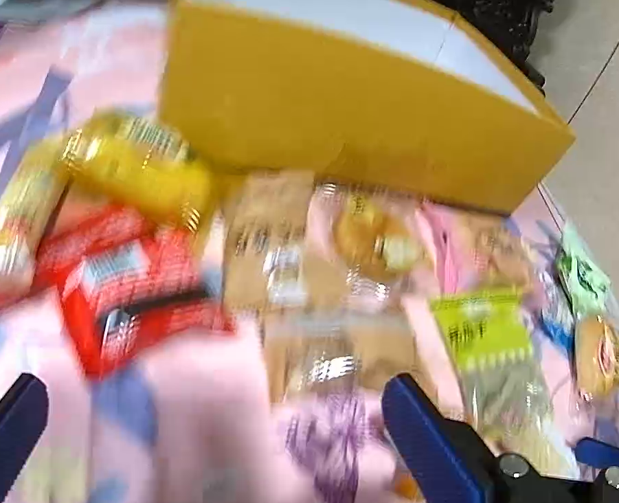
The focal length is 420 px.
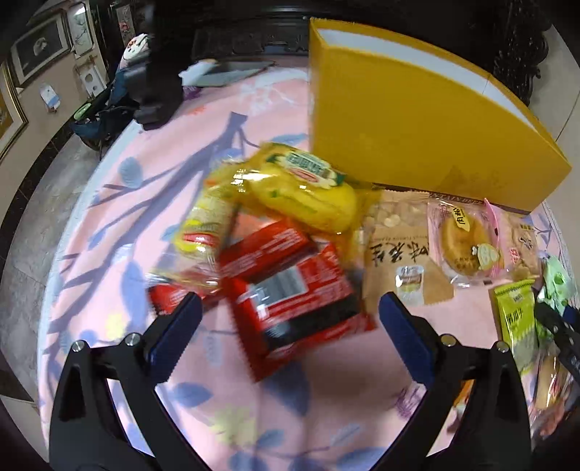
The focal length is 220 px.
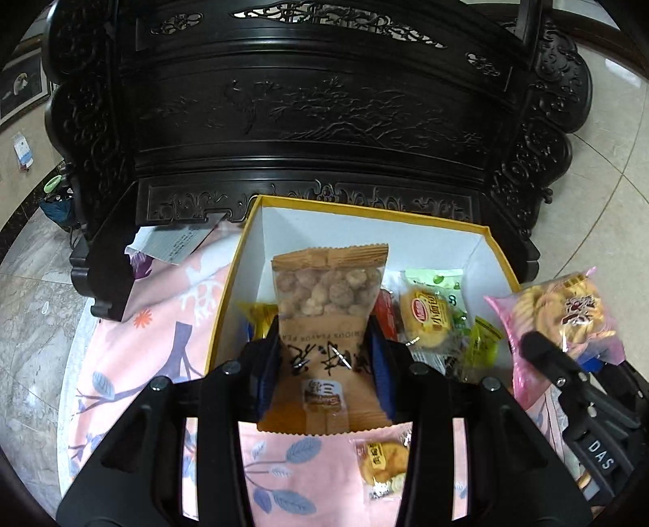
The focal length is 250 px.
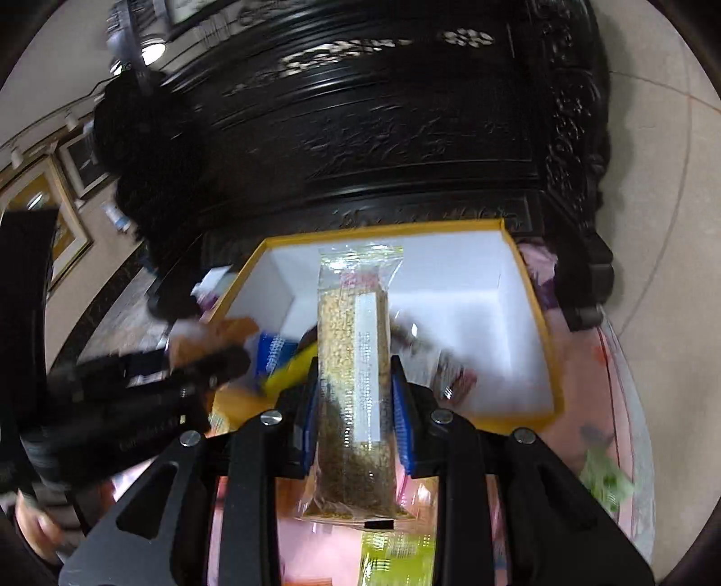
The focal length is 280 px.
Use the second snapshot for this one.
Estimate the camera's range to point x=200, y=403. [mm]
106

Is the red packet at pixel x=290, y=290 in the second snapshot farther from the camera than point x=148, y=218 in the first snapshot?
No

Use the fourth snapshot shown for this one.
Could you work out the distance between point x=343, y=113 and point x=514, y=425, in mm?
401

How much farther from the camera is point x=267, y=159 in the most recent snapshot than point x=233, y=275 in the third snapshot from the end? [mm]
251

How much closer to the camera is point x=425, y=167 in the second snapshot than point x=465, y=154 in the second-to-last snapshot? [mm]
204

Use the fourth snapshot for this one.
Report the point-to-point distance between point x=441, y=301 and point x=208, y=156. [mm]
448

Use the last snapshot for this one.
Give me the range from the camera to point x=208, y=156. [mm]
383

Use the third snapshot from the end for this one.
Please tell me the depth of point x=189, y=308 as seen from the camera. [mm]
92

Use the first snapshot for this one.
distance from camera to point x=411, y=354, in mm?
220

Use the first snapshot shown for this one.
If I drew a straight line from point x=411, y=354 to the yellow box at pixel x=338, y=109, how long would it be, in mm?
147

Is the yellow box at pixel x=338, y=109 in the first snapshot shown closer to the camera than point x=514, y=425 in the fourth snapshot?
No

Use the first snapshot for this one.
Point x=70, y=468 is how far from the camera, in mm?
140

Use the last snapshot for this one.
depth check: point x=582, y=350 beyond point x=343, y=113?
No

